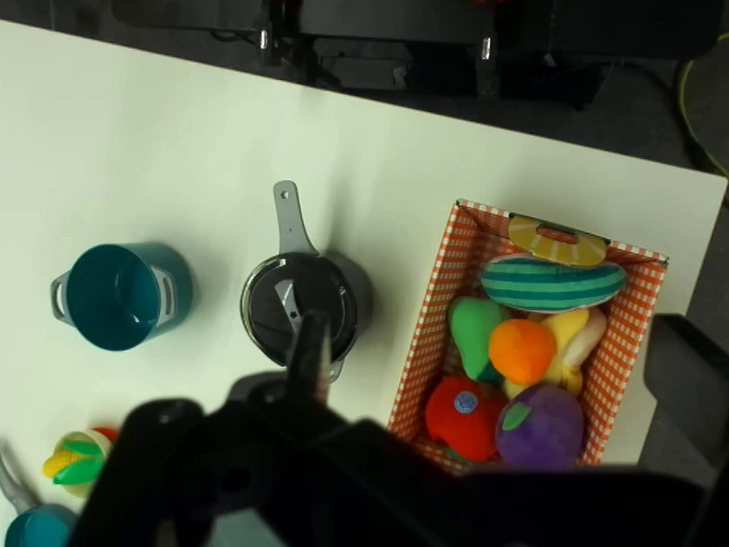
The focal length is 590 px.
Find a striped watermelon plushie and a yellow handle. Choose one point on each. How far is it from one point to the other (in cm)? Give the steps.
Striped watermelon plushie: at (553, 284), depth ≈ 47.9 cm
Yellow handle: at (531, 236), depth ≈ 47.7 cm
Offset across the image ≈ 4.3 cm
Depth offset = 47.9 − 47.7 = 0.2 cm
Total distance = √(offset across the image² + depth offset²) = √(4.3² + 0.2²) = 4.3 cm
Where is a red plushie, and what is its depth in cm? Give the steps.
Location: (464, 430)
Edge pixels: (451, 447), (482, 388)
Span in the image = √((482 − 451)² + (447 − 388)²) = 67 px
Actual span ≈ 6.6 cm
Distance from the camera = focal length × actual span ÷ span in the image = 590 × 6.6 ÷ 67 = 58.1 cm
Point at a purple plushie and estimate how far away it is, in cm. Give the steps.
Location: (543, 434)
Edge pixels: (496, 424), (584, 428)
Span in the image = √((584 − 496)² + (428 − 424)²) = 88 px
Actual span ≈ 7.3 cm
Distance from the camera = focal length × actual span ÷ span in the image = 590 × 7.3 ÷ 88 = 48.9 cm
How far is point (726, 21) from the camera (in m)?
1.253
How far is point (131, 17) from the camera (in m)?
0.624
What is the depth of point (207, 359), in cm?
69.8
